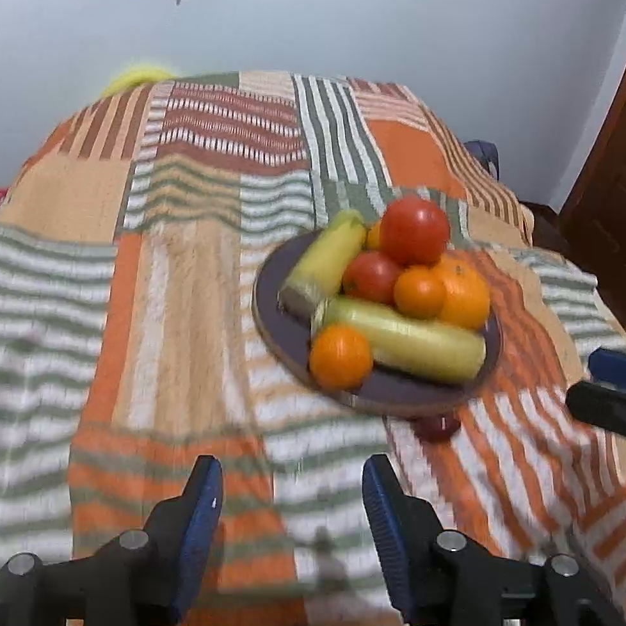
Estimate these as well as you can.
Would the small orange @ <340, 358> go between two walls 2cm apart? No.
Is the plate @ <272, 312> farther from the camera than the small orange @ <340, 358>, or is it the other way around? plate
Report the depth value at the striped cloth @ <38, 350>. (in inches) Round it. 9
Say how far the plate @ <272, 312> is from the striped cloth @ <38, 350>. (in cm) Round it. 17
